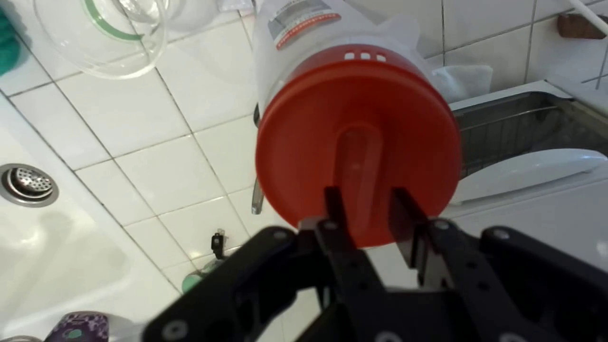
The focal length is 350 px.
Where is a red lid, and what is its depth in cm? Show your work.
Position in the image: (359, 133)
Edges: (264, 113), (459, 176)
Size in pixels = √((459 - 264)² + (176 - 113)²) = 205 px
Physical size ≈ 10.9 cm
Depth = focal length · physical size / size in pixels = 350 · 10.9 / 205 = 18.6 cm
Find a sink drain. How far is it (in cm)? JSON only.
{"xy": [28, 189], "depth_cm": 71.3}
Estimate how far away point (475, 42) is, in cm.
43.4
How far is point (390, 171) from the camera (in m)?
0.189
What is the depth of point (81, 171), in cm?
46.3
